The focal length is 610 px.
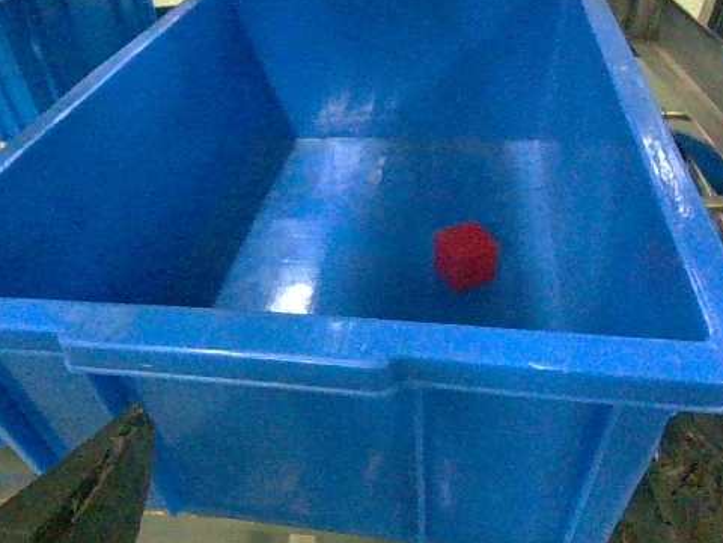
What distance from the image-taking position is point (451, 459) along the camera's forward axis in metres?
0.242

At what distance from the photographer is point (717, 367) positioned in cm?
18.0

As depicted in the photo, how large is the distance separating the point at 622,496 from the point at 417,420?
0.098 meters

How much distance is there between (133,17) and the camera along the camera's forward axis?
0.955 meters

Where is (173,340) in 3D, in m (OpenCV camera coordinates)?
(-0.064, 0.024, 0.205)

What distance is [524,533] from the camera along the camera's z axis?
0.918 ft

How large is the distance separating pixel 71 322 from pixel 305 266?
0.305 m

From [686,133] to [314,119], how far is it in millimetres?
468

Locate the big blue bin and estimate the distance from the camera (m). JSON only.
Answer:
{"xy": [305, 356], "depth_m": 0.194}

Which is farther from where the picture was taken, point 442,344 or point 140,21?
point 140,21

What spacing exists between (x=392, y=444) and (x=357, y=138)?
492mm

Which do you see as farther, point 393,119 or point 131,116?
point 393,119

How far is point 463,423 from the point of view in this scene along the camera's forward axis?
222 mm

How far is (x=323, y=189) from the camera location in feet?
1.988

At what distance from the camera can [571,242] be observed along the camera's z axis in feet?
1.427

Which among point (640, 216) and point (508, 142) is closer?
point (640, 216)

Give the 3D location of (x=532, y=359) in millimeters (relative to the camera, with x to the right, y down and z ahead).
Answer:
(53, 27, 186)

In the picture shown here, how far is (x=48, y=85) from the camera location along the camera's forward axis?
0.744 m
